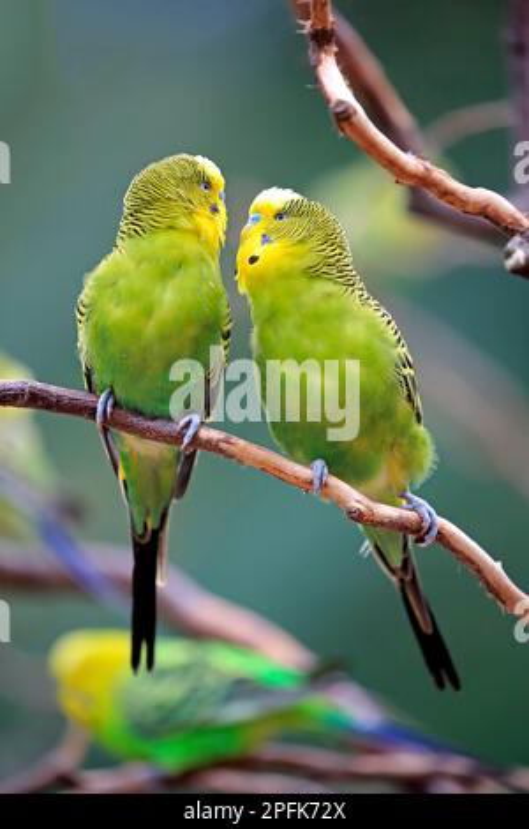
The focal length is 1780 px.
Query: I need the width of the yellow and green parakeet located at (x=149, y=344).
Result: 51 millimetres
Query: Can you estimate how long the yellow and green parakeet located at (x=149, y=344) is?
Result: 180 millimetres
